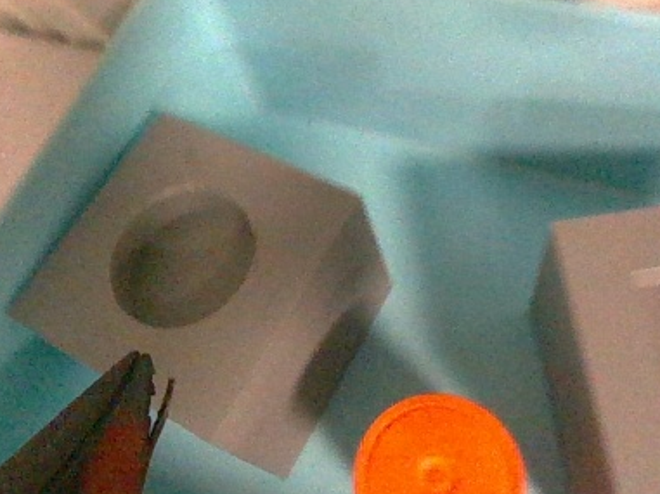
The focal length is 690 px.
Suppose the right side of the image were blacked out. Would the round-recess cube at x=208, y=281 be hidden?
no
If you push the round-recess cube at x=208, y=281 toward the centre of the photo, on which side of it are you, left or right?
left
